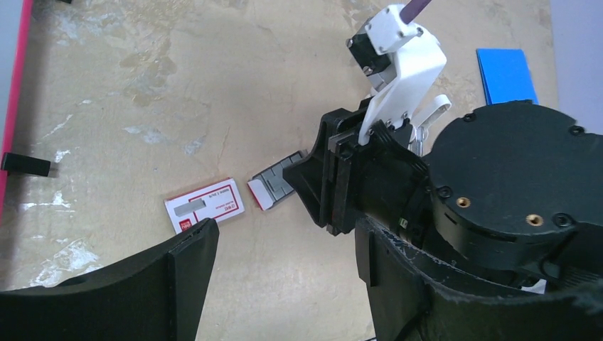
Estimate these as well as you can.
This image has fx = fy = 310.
<question>What's the depth to point x=473, y=208? Roughly is fine. Write numbers in words.</question>
<answer>One hundred nine millimetres</answer>
<question>In this picture, how far from the camera is point x=273, y=182? Roughly is fine. Write numbers in words.</question>
<answer>Three hundred thirty-five millimetres</answer>
<question>How far off is point x=190, y=167 from whoever took this picture? Roughly is fine. Write numbers in words.</question>
<answer>Three hundred five millimetres</answer>
<question>How far is point x=495, y=243 from where the picture was taken? Roughly is fine. Write numbers in words.</question>
<answer>One hundred twelve millimetres</answer>
<question>Point x=384, y=280 vs point x=242, y=95: is the first one nearer the camera?</question>
<answer>Yes</answer>
<question>How far back from the lens is point x=347, y=306? Roughly is fine. Write numbers in words.</question>
<answer>Three hundred eighty-two millimetres</answer>
<question>Point x=473, y=208 is how far from point x=190, y=167? Roughly is fine. Write numbers in words.</question>
<answer>Two hundred sixty-four millimetres</answer>
